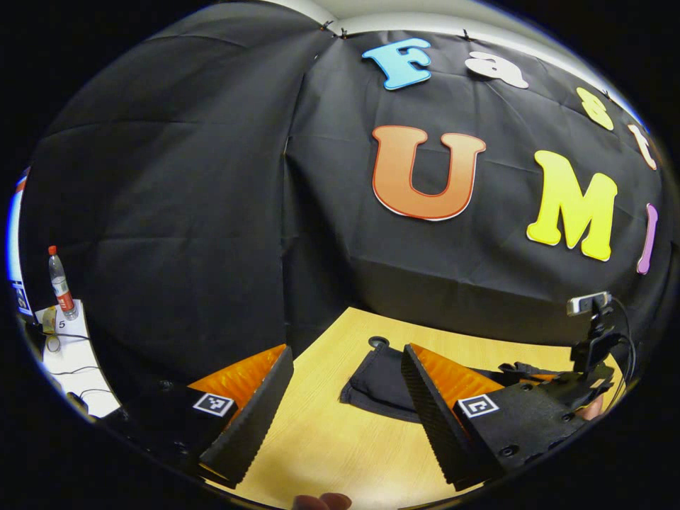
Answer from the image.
Depth reading at the spot at 330,278?
A) 54.7 in
B) 106.3 in
C) 28.2 in
C
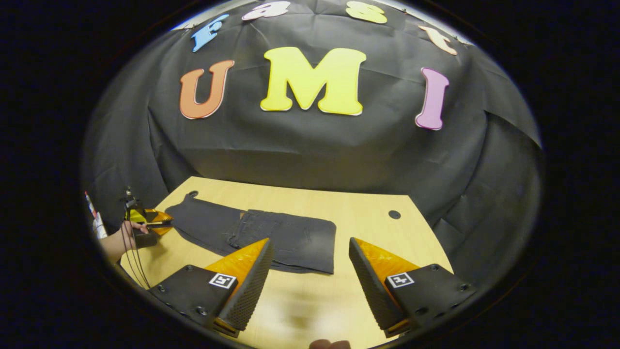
Depth reading at the waist portion at 290,237?
A) 22.4 in
B) 35.2 in
C) 14.3 in
D) 55.3 in
C
